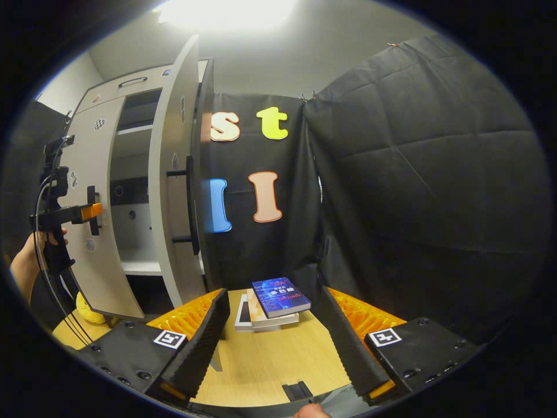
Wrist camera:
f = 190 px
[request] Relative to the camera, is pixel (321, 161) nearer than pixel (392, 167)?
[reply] no
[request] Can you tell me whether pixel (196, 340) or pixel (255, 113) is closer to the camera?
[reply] pixel (196, 340)
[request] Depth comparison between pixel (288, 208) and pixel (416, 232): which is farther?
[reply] pixel (288, 208)
